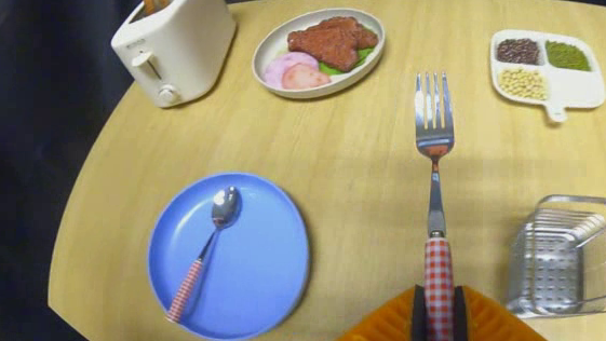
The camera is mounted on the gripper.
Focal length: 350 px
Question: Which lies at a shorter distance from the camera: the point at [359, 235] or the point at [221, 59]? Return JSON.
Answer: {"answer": "point at [359, 235]"}

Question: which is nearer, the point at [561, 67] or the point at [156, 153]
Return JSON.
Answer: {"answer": "point at [561, 67]"}

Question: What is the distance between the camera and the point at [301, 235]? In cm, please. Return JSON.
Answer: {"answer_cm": 34.5}

